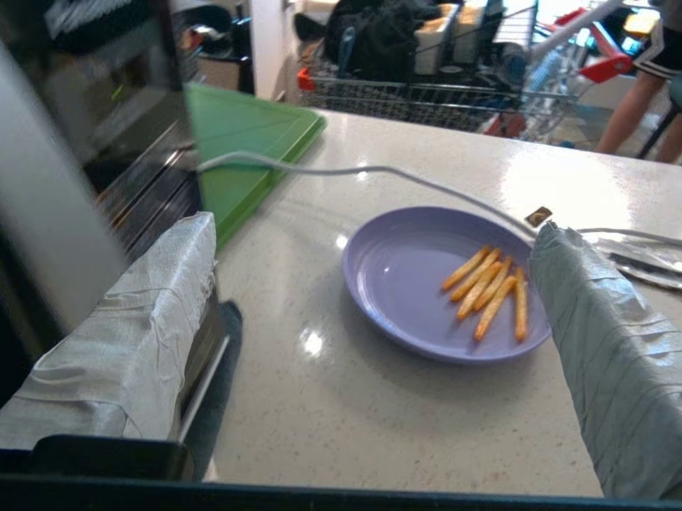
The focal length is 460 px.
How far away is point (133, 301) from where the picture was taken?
91 mm

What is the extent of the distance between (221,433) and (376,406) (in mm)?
118

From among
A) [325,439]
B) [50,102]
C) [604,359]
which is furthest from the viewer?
[325,439]

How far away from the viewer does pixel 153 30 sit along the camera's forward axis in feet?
0.599

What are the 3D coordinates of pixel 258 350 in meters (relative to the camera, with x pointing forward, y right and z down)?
(0.388, -0.070, 0.081)

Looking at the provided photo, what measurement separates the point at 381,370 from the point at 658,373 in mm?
311

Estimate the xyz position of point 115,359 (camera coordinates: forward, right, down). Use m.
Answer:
(0.076, -0.038, 0.018)

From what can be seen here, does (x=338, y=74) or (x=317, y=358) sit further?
(x=338, y=74)

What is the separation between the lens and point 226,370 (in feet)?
1.130

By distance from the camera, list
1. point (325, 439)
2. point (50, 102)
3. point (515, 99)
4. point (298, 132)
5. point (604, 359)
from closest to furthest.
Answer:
point (604, 359)
point (50, 102)
point (325, 439)
point (298, 132)
point (515, 99)

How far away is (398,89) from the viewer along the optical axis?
114.1cm

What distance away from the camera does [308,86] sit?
3.863ft

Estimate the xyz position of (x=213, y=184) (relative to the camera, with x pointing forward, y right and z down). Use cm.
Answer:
(52.4, -14.7, -8.1)

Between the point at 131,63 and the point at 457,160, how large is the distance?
0.508m

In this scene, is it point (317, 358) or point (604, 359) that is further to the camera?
point (317, 358)

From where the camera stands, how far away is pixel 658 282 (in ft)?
1.546

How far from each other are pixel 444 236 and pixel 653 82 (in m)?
2.413

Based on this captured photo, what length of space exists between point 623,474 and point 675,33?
2.785 metres

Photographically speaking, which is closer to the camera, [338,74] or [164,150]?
[164,150]

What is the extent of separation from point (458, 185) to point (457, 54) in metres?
0.675

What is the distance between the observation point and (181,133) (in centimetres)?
21.9

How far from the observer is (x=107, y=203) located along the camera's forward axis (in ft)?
0.561

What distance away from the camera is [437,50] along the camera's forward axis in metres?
1.093
